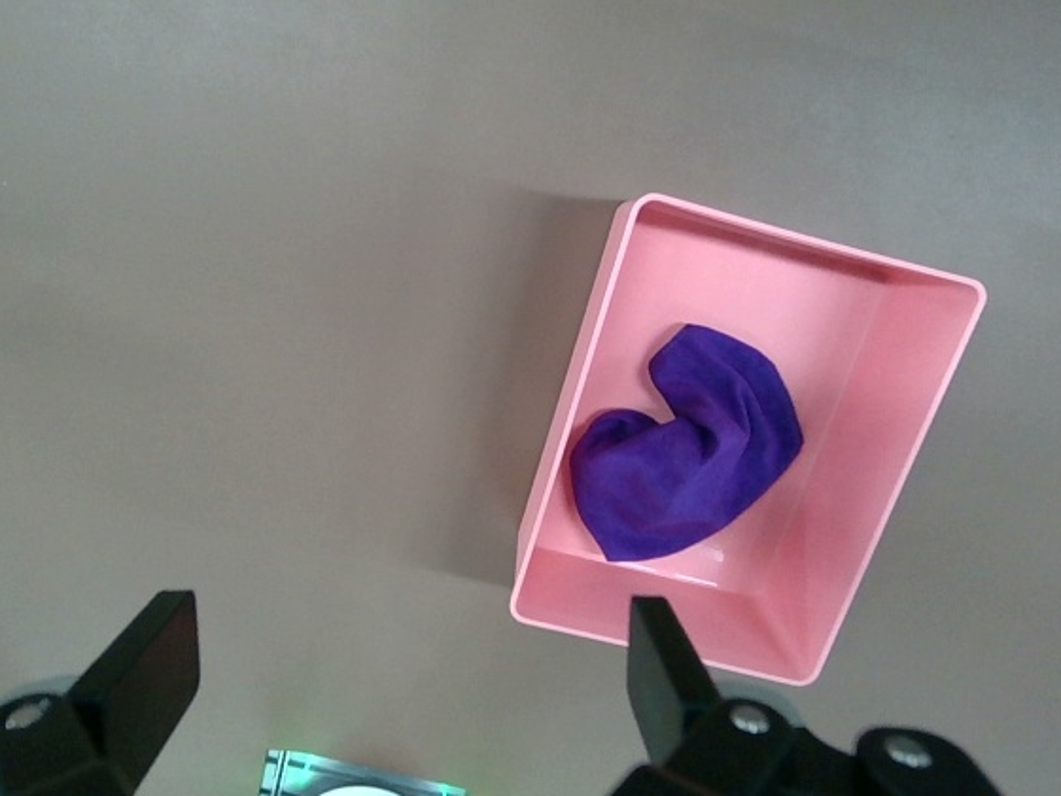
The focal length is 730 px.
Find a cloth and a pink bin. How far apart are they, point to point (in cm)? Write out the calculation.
Cloth: at (691, 449), depth ≈ 55.1 cm
Pink bin: at (895, 454), depth ≈ 51.5 cm
Offset across the image ≈ 13.5 cm
Depth offset = 55.1 − 51.5 = 3.6 cm
Total distance = √(offset across the image² + depth offset²) = √(13.5² + 3.6²) = 14.0 cm
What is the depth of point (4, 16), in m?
0.54
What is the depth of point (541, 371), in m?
0.59
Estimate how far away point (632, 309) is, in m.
0.58
